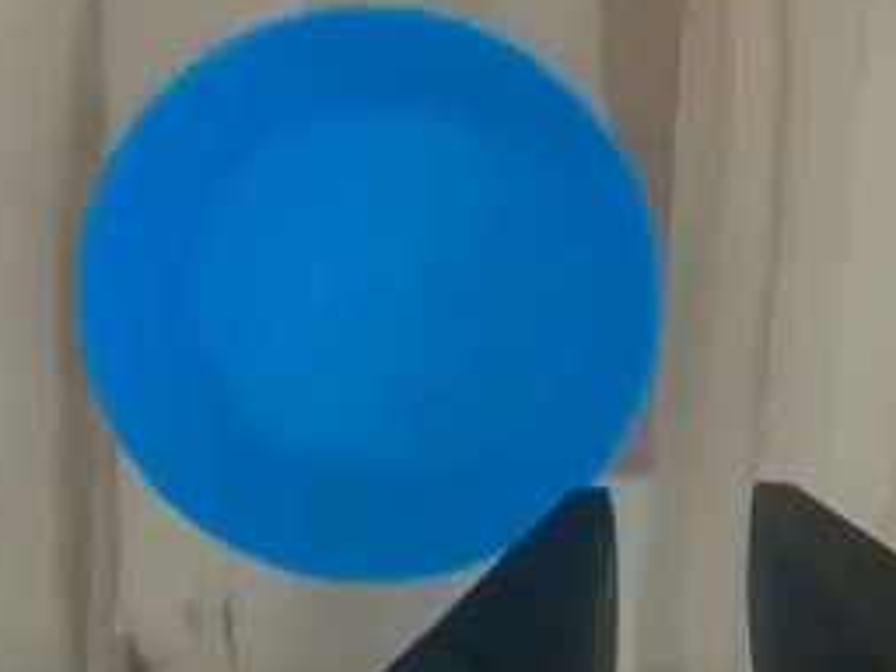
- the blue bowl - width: 5 inches
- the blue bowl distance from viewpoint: 11 inches
